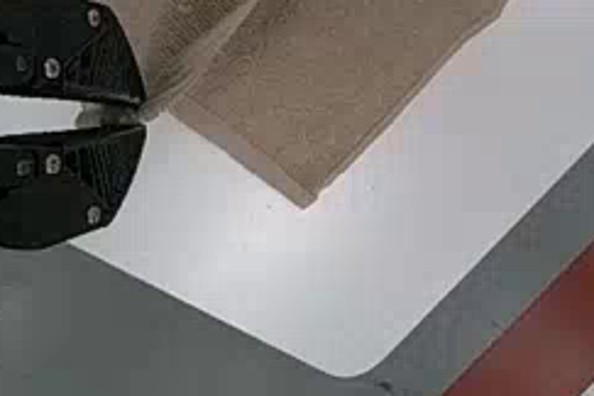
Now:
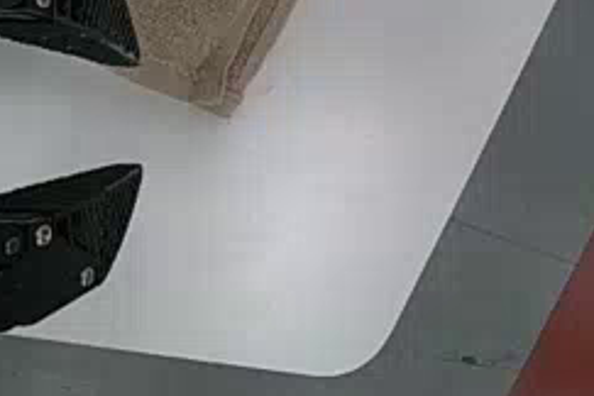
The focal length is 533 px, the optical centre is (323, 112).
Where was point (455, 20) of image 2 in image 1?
[500, 166]
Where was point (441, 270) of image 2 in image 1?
hidden
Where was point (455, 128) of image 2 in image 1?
[475, 234]
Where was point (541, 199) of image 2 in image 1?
[493, 266]
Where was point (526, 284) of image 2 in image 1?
[456, 336]
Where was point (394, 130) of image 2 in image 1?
[436, 226]
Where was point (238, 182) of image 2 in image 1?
[332, 235]
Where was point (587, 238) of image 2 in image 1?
[521, 312]
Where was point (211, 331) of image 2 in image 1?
[278, 323]
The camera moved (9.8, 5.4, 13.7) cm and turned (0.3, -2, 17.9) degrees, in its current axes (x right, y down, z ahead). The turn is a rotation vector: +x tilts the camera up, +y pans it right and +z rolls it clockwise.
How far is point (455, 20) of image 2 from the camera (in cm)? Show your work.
Match in image 1: (500, 166)
Lens distortion: small
Without the rotation = (500, 166) rotated by (-0.3, 2, -17.9) degrees = (529, 109)
Shift in y = 109 - 20 = 89 px
Pixels from centre = 109 - 112 = -3 px
Depth = (focal length · move down - pixels from centre · move ahead) / shift = (533 · 5.4 - (-3) · 13.7) / 89 = (2878.2 - (-41.1)) / 89 = 2919.3 / 89 = 32.8 cm
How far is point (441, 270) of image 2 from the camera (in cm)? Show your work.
Match in image 1: hidden, so can't triangulate
Depth ≈ 154.9 cm
